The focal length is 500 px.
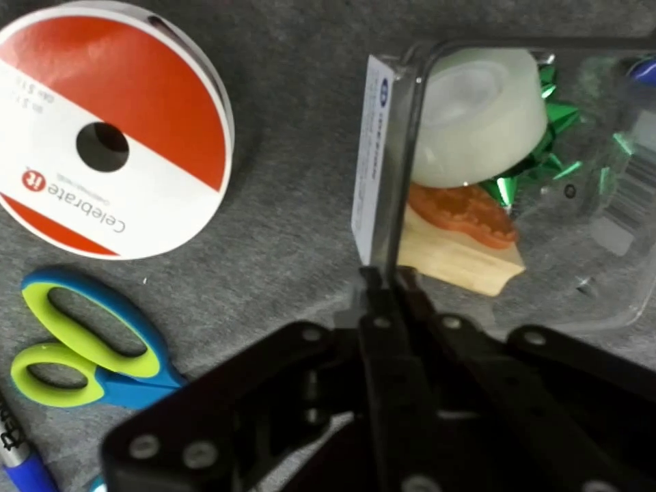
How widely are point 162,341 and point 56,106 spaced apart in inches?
5.25

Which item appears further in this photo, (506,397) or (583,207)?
(583,207)

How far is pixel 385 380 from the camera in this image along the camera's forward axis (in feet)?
0.317

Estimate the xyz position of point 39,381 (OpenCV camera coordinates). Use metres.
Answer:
(-0.161, 0.076, 0.271)

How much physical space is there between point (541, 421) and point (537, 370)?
3.1 centimetres

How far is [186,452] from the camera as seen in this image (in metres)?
0.083

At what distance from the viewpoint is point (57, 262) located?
0.239m

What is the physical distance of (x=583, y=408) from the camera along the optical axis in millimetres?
111

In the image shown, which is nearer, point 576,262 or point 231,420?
point 231,420

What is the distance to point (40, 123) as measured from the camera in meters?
0.184

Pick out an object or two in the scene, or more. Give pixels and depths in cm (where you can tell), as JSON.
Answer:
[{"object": "translucent tape roll", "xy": [491, 146], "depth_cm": 17.2}, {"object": "white label", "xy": [372, 160]}]

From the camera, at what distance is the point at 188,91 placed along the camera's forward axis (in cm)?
18.5

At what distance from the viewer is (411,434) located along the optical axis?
0.265 ft

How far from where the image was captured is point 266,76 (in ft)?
0.684

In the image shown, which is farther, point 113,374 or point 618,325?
point 618,325

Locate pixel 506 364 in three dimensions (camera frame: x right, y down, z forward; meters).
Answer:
(0.036, 0.024, 0.104)

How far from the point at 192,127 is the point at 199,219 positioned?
39 millimetres

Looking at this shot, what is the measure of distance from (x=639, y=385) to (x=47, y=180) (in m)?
0.204
